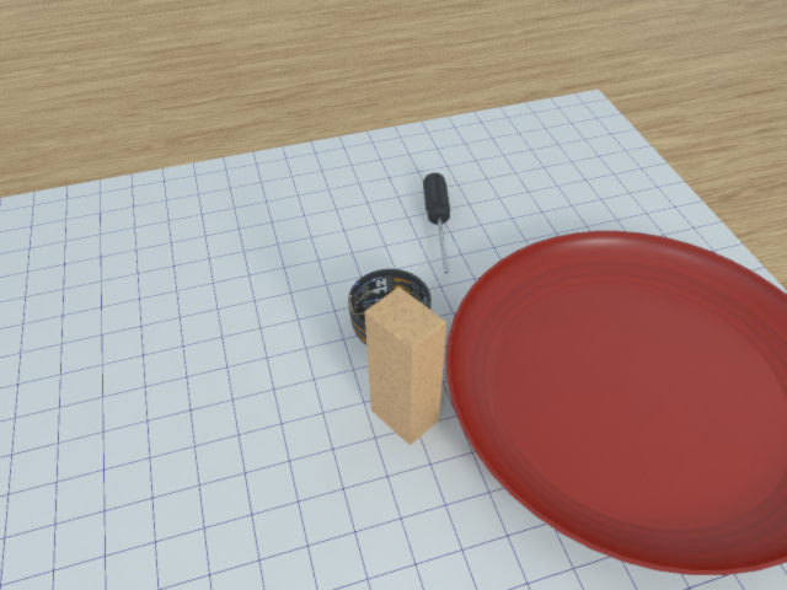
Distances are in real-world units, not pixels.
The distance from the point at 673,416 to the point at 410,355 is 192 millimeters.
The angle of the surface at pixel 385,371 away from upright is 0 deg.
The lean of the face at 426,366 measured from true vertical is 0 deg.
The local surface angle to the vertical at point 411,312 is 90 deg.
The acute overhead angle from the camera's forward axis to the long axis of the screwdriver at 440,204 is 2 deg.
